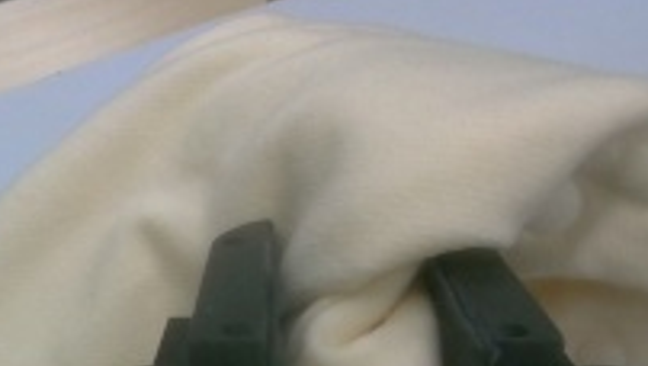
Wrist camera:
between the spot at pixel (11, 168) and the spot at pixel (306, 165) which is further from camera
Between the spot at pixel (306, 165) and the spot at pixel (11, 168), the one that lies farther from the camera is the spot at pixel (11, 168).
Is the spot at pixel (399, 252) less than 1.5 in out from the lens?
no
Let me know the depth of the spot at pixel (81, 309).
The camera is separated from the spot at pixel (81, 309) by 5.6 in.
